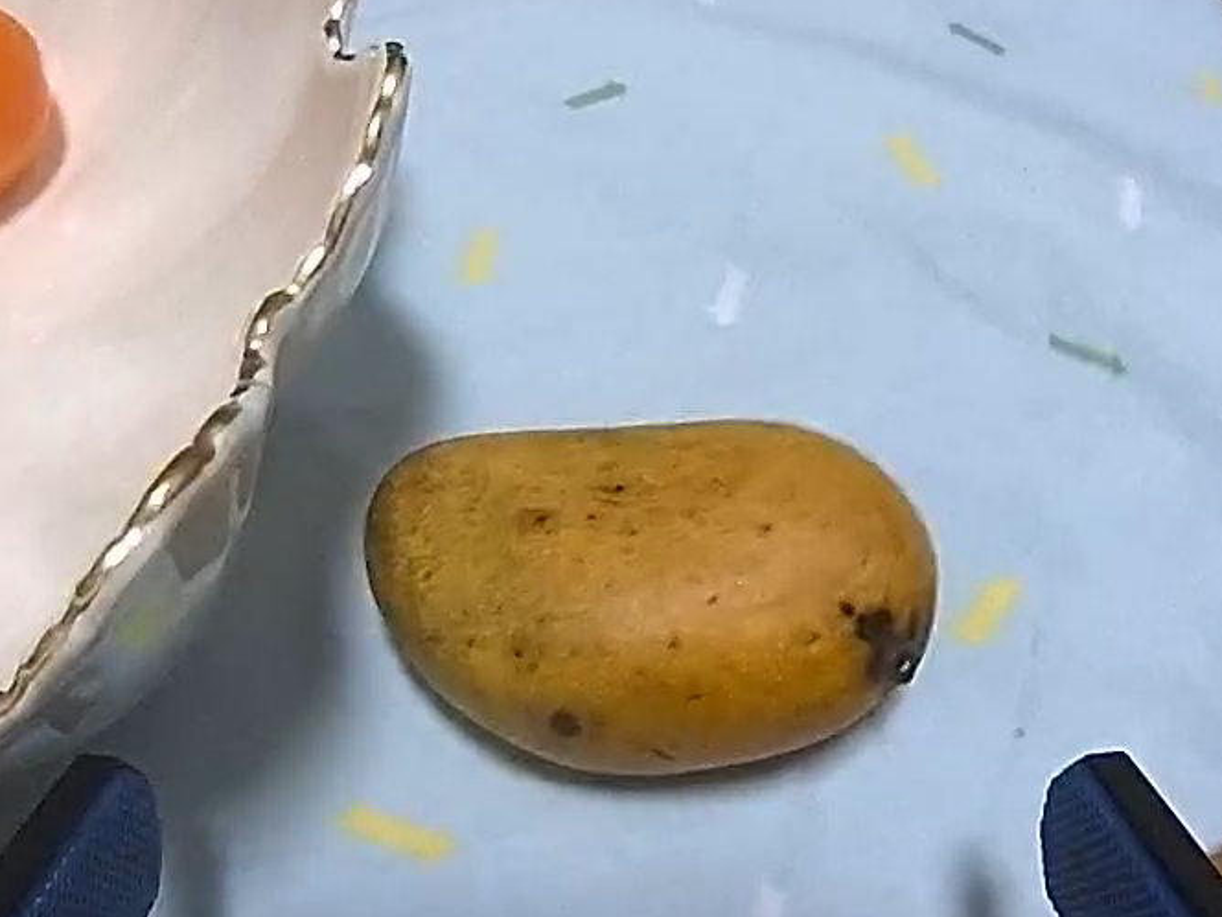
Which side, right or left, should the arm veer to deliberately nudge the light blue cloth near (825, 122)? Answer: right
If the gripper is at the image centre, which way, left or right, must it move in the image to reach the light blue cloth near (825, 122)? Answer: right
